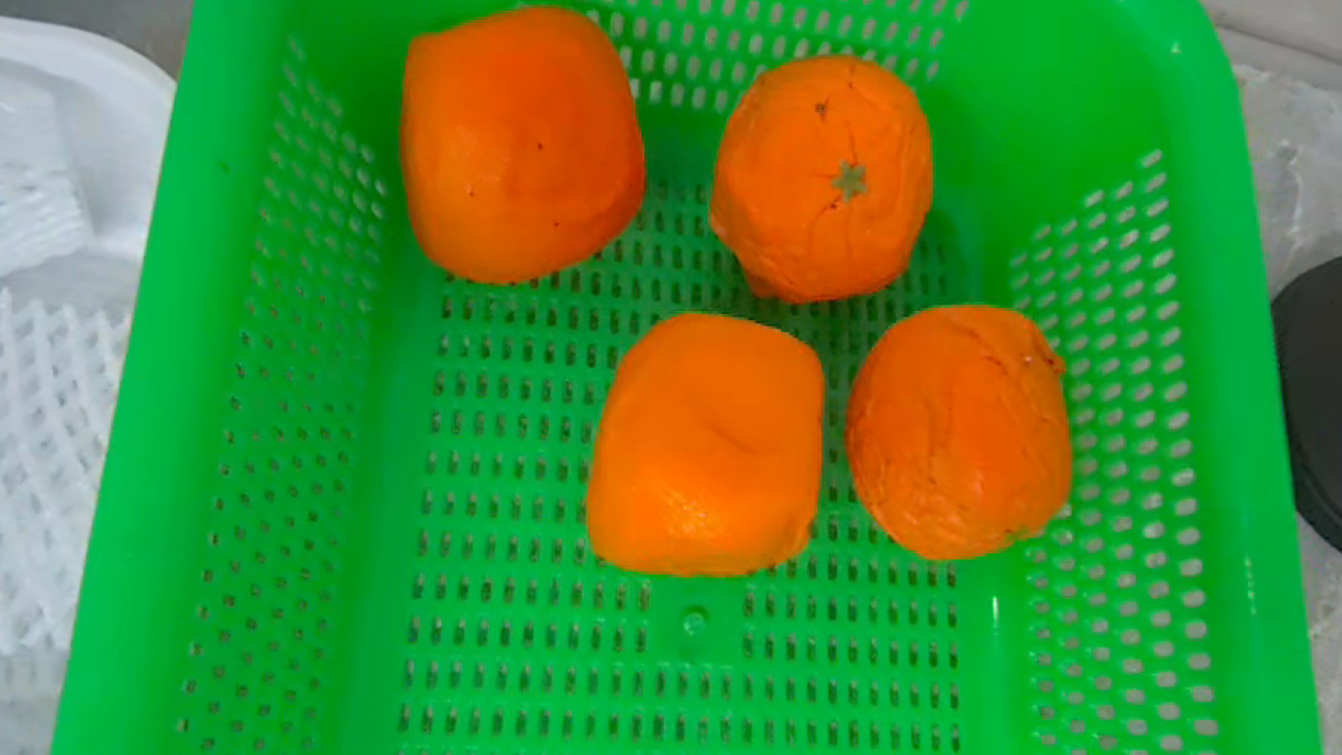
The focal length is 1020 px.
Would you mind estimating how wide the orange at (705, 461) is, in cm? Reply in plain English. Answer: Approximately 6.0 centimetres.
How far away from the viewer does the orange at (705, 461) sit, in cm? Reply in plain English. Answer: The depth is 26.4 centimetres.
